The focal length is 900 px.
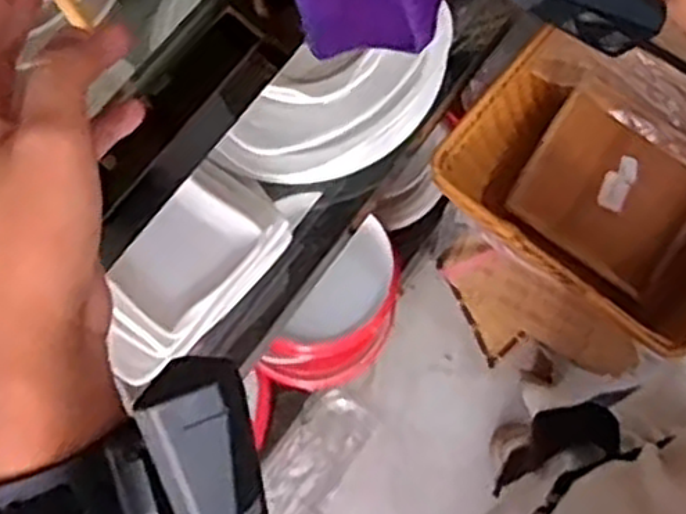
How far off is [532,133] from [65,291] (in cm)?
80.2

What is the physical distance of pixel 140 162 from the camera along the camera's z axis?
55.7 centimetres

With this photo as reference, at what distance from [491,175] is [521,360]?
0.451 m

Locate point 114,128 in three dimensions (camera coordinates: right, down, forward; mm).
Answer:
(-94, -56, 384)

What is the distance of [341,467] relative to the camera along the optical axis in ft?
4.690

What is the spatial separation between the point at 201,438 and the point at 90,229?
8.1 centimetres

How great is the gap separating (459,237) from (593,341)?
0.227 meters

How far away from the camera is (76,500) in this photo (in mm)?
317

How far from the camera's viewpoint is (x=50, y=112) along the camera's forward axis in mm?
313

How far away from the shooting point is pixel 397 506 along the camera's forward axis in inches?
55.45

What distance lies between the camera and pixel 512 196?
3.492ft

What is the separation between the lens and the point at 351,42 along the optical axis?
0.437 m

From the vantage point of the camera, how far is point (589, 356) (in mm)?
1229

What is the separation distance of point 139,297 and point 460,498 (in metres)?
0.757

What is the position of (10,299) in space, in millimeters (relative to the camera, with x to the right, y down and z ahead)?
(-103, 11, 301)

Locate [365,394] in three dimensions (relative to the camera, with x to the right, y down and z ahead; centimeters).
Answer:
(4.1, 20.2, 142.9)

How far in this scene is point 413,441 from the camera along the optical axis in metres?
1.430
